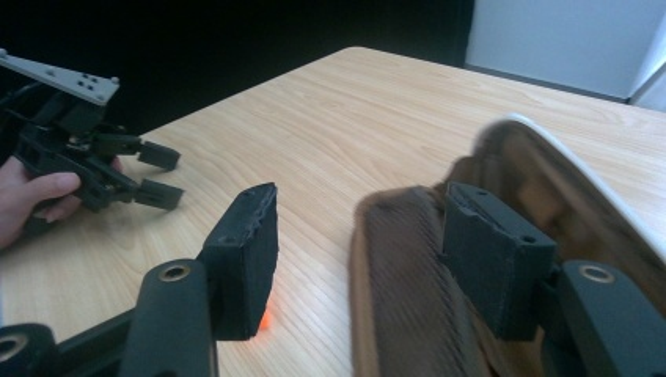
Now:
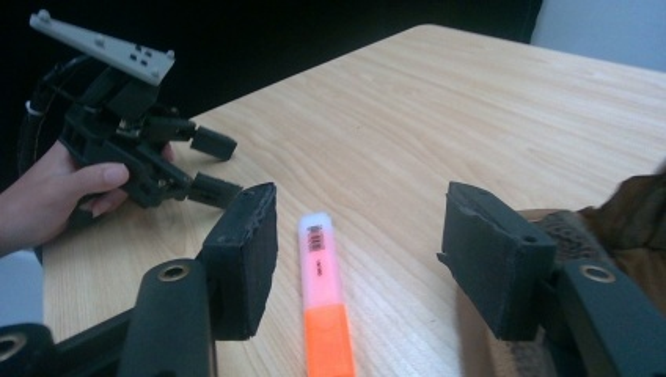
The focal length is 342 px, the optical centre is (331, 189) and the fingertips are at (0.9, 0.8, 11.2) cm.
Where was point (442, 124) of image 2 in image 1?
[357, 131]
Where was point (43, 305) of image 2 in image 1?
[2, 308]
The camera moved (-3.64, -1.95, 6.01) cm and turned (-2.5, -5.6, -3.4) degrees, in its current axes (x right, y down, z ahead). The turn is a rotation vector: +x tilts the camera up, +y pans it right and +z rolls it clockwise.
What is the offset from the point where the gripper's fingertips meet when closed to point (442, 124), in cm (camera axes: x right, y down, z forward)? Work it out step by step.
In image 1: (357, 131)
Lens distortion: small
With the camera's turn undone = (357, 131) rotated by (2.5, 5.6, 3.4) degrees = (395, 117)
Shift in x = 395 - 442 = -47 px
Pixels from centre = 395 - 331 = 64 px
Depth = (focal length · move right - pixels from centre · move ahead) / shift = (342 · (-3.64) - 64 · 6.01) / (-47) = (-1244.88 - 384.64) / (-47) = -1629.52 / (-47) = 34.7 cm
Right of the camera = (x - centre x) · depth / focal length = (442 - 331) · 34.7 / 342 = 11.3 cm
Down from the camera = (y - centre y) · depth / focal length = (124 - 189) · 34.7 / 342 = -6.6 cm
From the fingertips = (right, down, depth) - fingertips = (11.3, -6.6, 34.7) - (0.9, 0.8, 11.2) = (10.4, -7.4, 23.5) cm
Is that point where the fingertips would close? no
